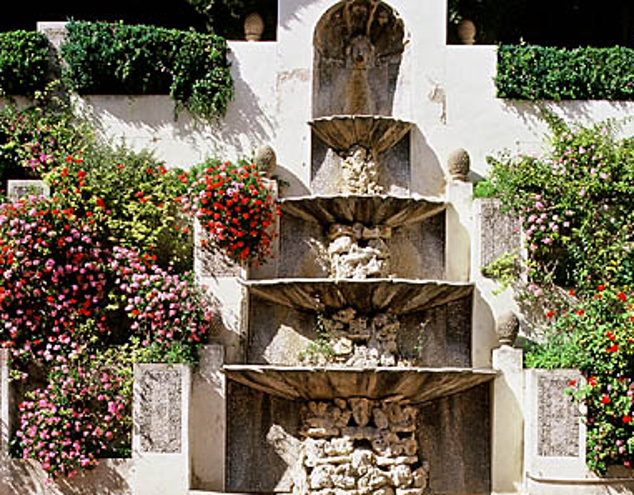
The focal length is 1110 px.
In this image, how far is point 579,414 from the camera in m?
10.5

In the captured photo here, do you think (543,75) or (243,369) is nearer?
(243,369)

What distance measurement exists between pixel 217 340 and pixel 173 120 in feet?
9.01

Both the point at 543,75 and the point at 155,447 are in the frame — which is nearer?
the point at 155,447

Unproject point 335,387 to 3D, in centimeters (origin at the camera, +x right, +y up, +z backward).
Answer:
(17, -133, -1064)

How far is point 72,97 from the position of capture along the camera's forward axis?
1216 centimetres

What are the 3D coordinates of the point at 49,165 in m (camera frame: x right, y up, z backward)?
(-2.85, 0.87, -11.61)

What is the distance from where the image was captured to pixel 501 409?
11076mm

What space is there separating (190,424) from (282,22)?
490 centimetres

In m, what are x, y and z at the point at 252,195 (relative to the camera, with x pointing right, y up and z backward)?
(-0.65, 0.52, -11.14)

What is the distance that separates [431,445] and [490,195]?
2.67 metres

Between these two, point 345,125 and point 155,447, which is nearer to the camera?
point 155,447

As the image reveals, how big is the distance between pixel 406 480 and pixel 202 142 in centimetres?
434

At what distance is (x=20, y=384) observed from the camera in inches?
409

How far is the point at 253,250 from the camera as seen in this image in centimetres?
1117

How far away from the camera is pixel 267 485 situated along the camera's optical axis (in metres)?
11.2

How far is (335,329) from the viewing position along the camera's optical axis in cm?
1139

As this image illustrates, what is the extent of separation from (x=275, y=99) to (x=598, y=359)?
15.0 feet

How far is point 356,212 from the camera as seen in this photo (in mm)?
11748

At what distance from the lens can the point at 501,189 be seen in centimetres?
1177

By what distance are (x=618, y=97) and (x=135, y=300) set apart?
594 centimetres
